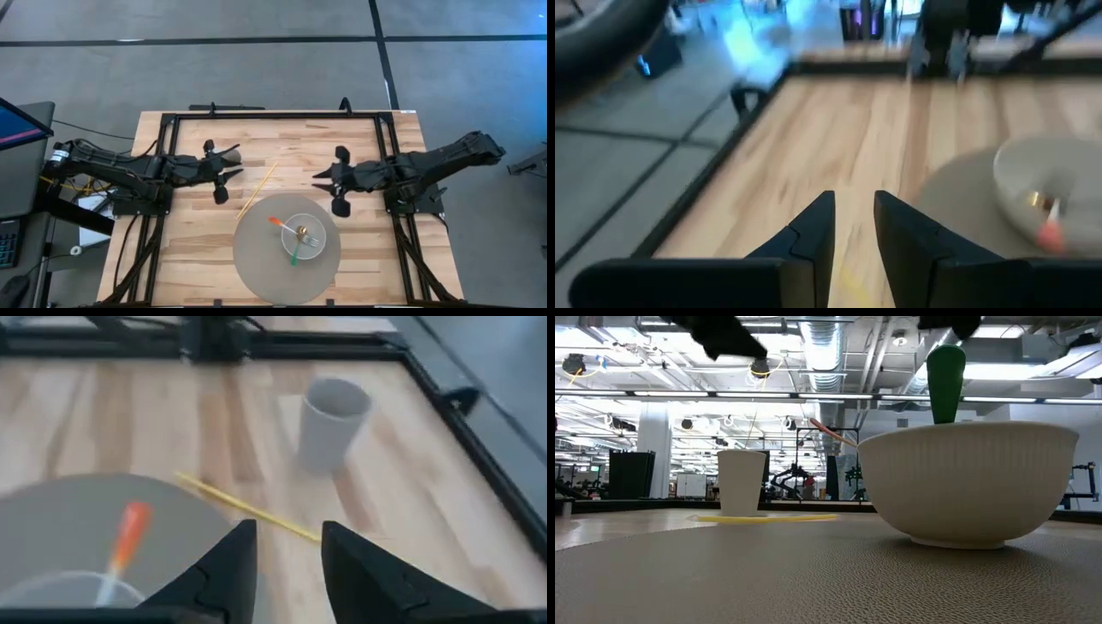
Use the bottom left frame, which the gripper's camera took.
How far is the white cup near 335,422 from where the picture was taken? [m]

0.412 m from the camera.

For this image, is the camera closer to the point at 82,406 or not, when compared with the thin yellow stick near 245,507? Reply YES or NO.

NO

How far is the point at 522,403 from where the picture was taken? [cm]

I'd estimate 231.5 cm.

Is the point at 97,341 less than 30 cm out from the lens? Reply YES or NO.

NO

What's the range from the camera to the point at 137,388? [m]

Depth: 0.551 m.

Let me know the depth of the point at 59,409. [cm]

Looks like 49.6 cm.

